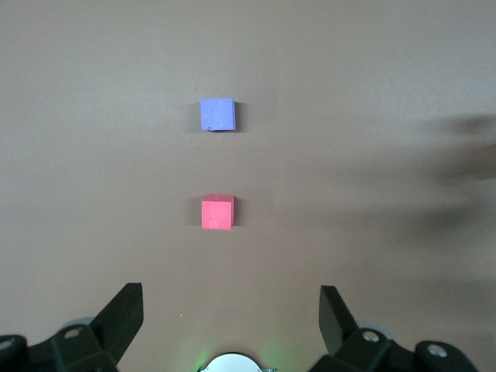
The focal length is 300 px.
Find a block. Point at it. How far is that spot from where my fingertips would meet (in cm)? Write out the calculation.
Where the fingertips would meet: pixel (231, 302), depth ≈ 16.4 cm
Block: pixel (218, 207), depth ≈ 61.0 cm
Ahead = object depth − fingertip depth = 61.0 − 16.4 = 44.6 cm
Right of the fingertips ≈ -5.5 cm
Down from the fingertips ≈ -2.6 cm
Straight-line distance = √(ahead² + right² + down²) = √(44.6² + (-5.5)² + (-2.6)²) = 45.0 cm
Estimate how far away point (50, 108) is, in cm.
64.0
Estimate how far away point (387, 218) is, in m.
0.661
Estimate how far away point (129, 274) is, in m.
0.709
